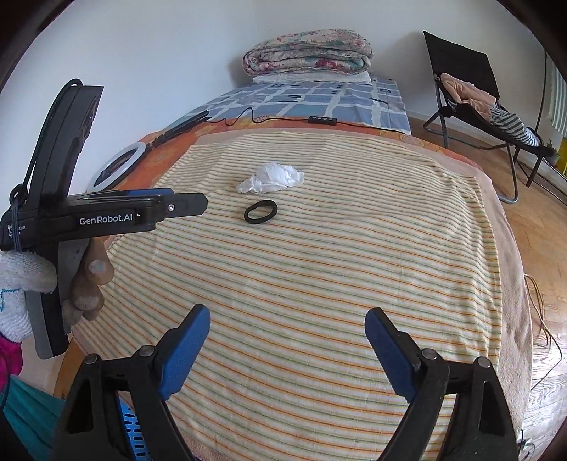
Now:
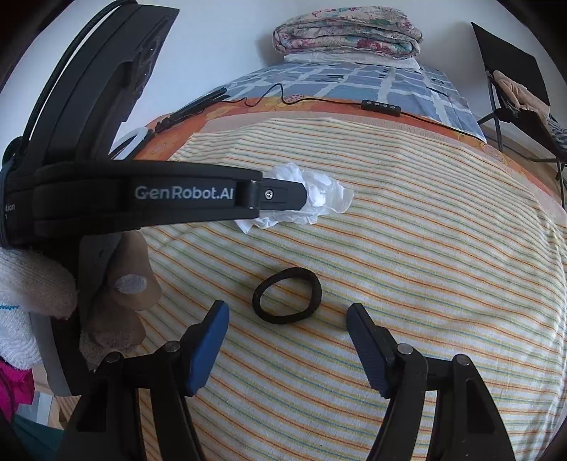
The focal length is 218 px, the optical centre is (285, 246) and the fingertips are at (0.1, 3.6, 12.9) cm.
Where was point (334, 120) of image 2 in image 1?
[287, 132]
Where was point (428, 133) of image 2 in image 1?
[351, 133]
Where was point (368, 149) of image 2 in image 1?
[304, 147]
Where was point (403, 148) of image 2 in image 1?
[327, 144]
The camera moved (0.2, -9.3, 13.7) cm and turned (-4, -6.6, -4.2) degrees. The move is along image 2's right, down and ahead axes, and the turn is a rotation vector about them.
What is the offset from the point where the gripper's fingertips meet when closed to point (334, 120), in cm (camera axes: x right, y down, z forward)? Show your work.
Match in image 1: (287, 132)
Lens distortion: too large to triangulate
Depth by eye ≈ 23.1 cm
Right of the camera ≈ 6.1 cm
Down from the camera ≈ -15.5 cm
From the fingertips = (right, down, depth) − fingertips = (6.1, -15.5, 23.1) − (0.1, 3.6, 12.9) = (6.0, -19.1, 10.2) cm
Between the fingers? no
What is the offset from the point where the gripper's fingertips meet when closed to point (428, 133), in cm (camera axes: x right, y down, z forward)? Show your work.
Match in image 1: (351, 133)
Lens distortion: too large to triangulate
Depth by eye ≈ 20.4 cm
Right of the camera ≈ 18.1 cm
Down from the camera ≈ -14.3 cm
From the fingertips = (right, down, depth) − fingertips = (18.1, -14.3, 20.4) − (0.1, 3.6, 12.9) = (18.0, -17.9, 7.5) cm
Between the fingers? no
